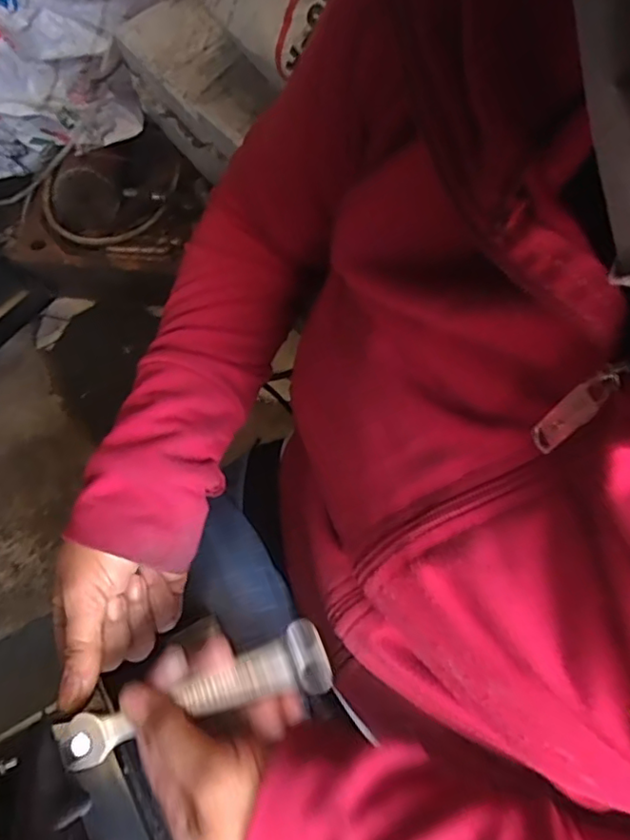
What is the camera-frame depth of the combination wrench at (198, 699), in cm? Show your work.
Edge pixels: (58, 747), (326, 652)
True size across the view ~ 14.0 cm
Size in the image = sqrt((326 - 58)**2 + (747 - 652)**2) = 284 px
Focal length ~ 600 px
Distance from the camera = focal length * true size / size in the image = 600 * 14.0 / 284 = 29.6 cm
